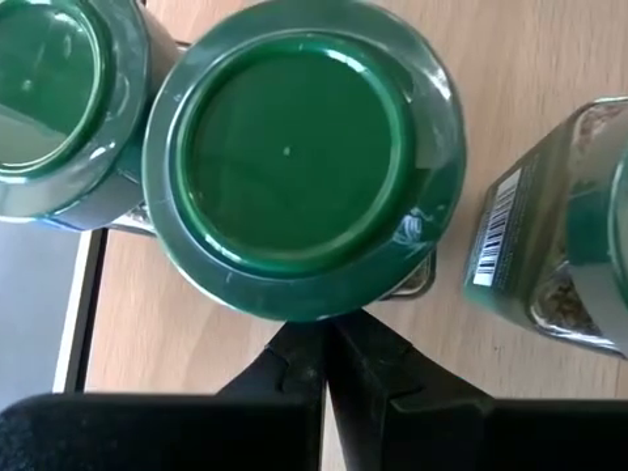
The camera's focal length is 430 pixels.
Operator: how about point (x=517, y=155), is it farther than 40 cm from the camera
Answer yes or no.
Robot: No
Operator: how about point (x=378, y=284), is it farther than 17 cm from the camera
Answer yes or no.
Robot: No
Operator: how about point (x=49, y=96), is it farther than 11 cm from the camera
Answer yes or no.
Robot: No
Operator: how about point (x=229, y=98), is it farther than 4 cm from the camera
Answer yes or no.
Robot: Yes
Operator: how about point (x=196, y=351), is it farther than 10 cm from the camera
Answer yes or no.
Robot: Yes
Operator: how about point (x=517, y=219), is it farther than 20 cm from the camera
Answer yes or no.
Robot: No
